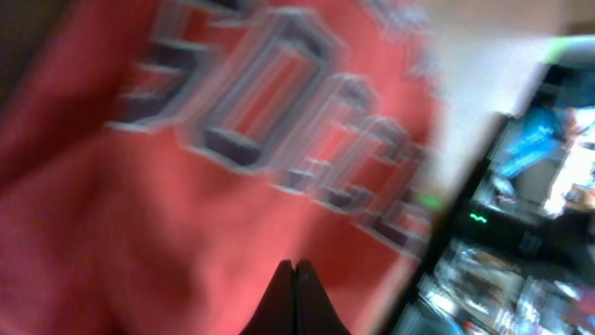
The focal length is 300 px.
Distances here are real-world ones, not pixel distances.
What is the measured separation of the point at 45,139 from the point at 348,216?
215 mm

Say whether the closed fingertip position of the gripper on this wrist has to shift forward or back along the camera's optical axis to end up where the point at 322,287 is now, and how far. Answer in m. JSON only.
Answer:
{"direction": "back", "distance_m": 0.021}

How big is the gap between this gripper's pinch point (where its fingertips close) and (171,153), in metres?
0.093

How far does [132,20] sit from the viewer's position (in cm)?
12.0

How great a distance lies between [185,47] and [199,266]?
0.119 m

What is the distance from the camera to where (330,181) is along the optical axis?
9.41 inches

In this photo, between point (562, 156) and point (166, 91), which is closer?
point (166, 91)

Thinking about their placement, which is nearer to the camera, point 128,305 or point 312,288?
point 312,288

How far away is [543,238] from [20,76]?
0.492 meters

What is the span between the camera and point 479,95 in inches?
15.87

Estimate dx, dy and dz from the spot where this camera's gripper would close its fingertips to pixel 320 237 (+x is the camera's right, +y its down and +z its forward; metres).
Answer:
(0.019, 0.023, 0.153)

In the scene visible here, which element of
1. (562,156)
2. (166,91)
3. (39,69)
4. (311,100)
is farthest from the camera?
(562,156)

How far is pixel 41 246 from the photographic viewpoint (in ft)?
0.393

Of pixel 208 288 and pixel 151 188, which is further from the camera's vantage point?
pixel 208 288

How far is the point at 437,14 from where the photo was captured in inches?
10.92

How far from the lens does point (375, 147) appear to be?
0.271 meters

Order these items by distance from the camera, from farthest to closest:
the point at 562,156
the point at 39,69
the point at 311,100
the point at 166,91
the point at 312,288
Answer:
the point at 562,156 > the point at 311,100 > the point at 166,91 > the point at 39,69 > the point at 312,288

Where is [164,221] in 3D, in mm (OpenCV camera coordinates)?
(-70, 27, 157)

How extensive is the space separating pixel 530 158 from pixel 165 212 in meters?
2.817

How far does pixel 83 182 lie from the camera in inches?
5.02

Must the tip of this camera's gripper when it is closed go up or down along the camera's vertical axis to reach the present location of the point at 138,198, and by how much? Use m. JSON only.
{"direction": "up", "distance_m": 0.019}

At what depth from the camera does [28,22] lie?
0.332 feet

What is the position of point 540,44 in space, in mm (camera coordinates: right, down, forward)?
(442, -227, 545)

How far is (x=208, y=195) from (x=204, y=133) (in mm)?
36

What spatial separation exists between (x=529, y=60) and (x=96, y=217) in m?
0.662

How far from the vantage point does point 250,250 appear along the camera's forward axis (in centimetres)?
19.9

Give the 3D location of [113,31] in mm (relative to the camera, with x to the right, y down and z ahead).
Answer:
(-72, -54, 117)
